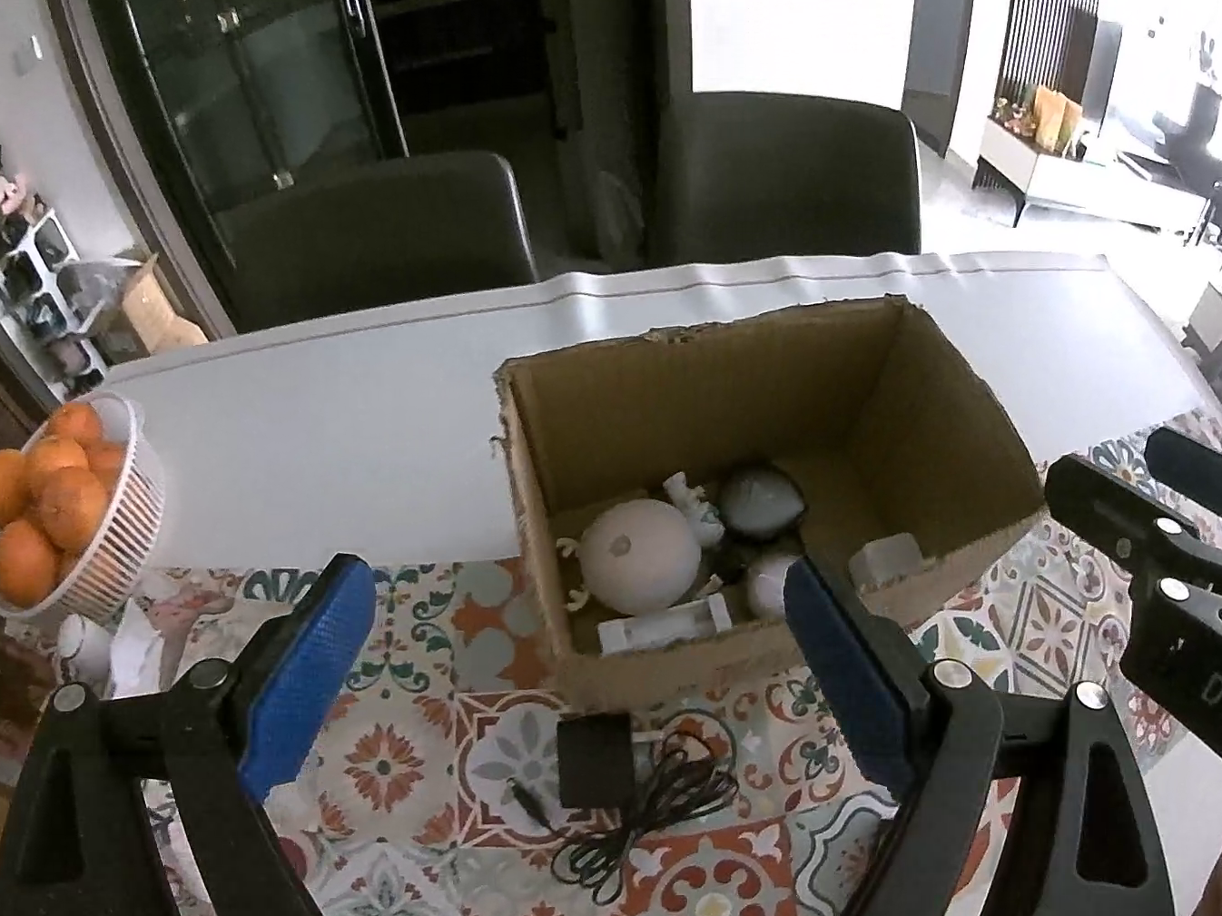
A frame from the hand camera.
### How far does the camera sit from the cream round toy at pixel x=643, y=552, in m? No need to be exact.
roughly 0.30 meters

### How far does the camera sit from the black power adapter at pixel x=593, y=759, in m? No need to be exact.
roughly 0.25 meters

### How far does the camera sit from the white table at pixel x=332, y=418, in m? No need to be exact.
roughly 0.47 meters

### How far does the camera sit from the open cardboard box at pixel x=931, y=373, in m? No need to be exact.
roughly 0.27 meters

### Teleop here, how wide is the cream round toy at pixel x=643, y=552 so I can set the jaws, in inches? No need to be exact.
roughly 3 inches

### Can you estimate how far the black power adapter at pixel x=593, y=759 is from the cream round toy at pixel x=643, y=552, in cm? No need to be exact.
roughly 12 centimeters

